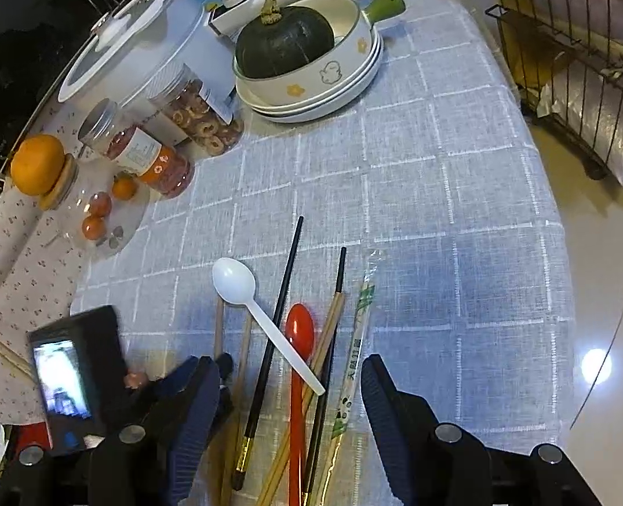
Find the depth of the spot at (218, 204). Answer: 15.0in
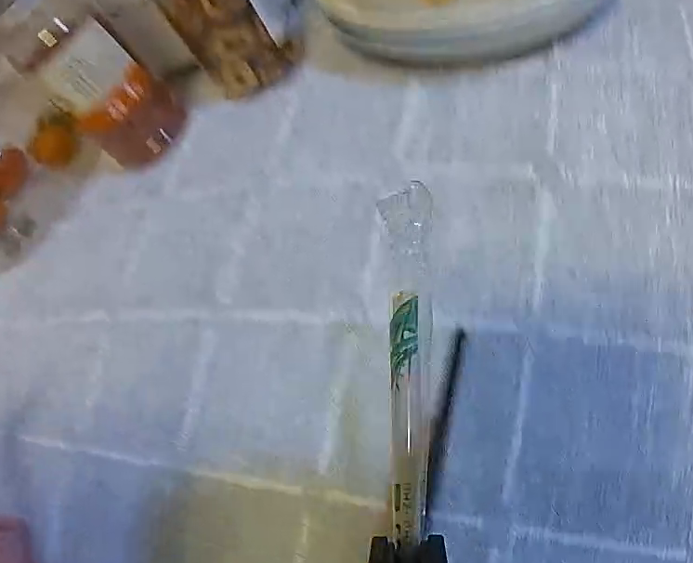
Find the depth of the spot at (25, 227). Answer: 15.2in
